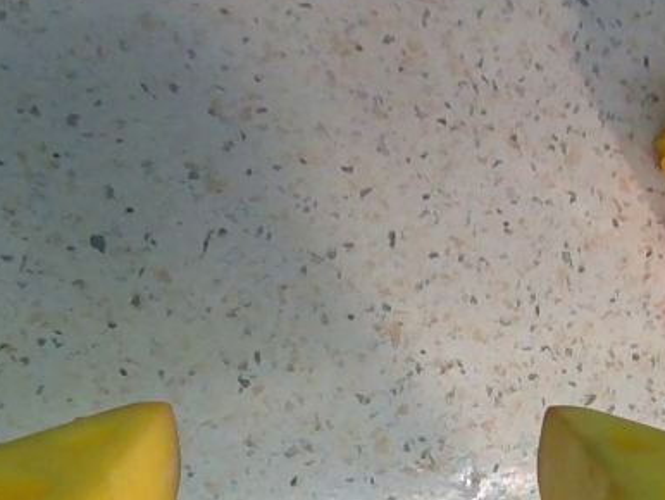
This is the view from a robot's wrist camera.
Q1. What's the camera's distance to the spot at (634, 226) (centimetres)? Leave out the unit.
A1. 20.3

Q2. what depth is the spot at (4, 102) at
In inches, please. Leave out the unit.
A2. 5.9

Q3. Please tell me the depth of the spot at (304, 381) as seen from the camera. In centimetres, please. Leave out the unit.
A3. 17.0

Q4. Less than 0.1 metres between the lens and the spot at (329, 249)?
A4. Nope

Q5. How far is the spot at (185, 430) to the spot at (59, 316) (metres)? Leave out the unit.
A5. 0.039

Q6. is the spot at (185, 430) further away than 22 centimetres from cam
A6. Nope

